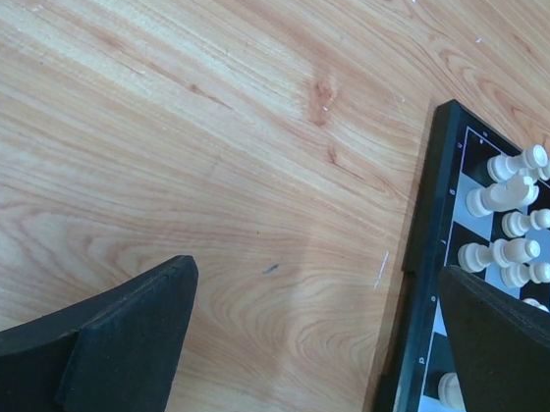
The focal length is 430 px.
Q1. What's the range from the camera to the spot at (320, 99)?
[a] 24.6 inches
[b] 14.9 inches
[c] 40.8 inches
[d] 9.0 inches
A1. [d] 9.0 inches

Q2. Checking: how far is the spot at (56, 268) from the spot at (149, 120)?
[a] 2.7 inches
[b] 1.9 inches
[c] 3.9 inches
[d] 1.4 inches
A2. [a] 2.7 inches

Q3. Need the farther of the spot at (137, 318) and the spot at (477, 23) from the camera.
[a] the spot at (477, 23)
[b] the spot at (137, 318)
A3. [a] the spot at (477, 23)

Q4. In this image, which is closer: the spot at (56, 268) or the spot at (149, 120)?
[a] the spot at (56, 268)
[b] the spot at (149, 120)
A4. [a] the spot at (56, 268)

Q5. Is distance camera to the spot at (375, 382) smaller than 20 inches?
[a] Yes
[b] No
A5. [a] Yes

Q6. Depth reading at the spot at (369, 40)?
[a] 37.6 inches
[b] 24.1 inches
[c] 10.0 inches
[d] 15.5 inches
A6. [c] 10.0 inches

